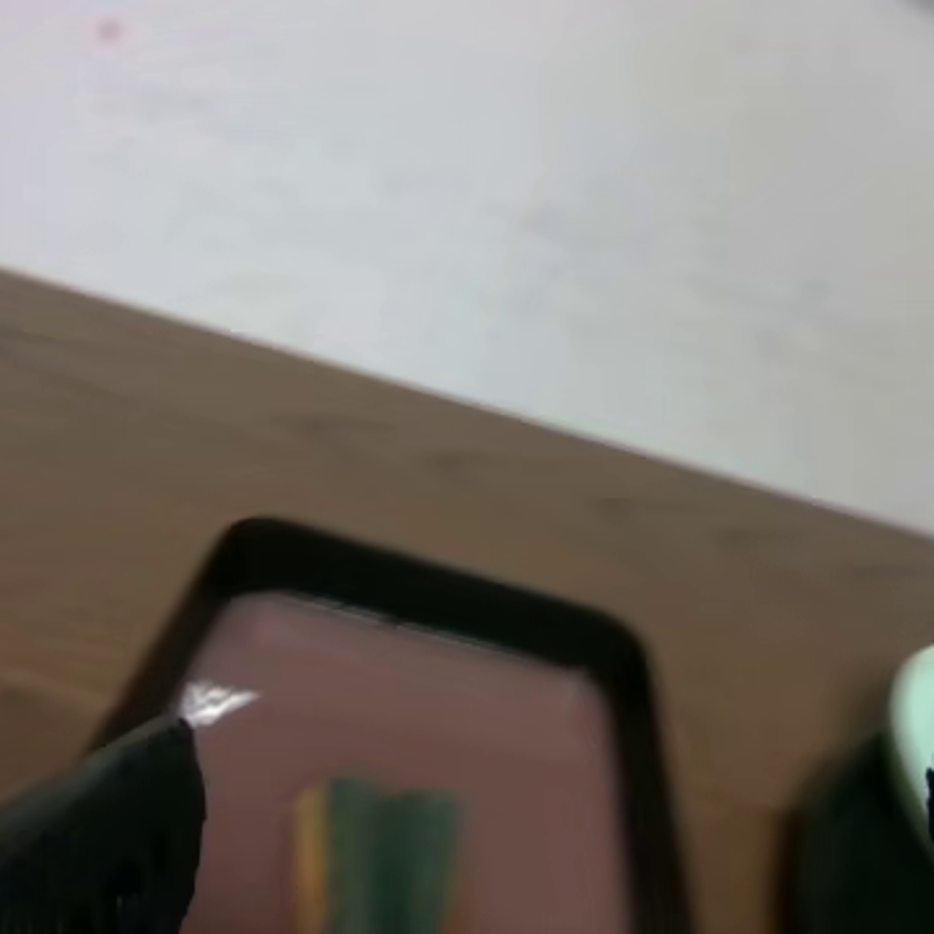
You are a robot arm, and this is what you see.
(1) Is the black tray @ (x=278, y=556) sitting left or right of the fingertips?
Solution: left
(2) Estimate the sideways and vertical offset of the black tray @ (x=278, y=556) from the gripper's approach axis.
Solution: left 4.9 inches, down 4.8 inches
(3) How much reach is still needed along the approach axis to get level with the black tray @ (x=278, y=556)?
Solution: 9.3 inches
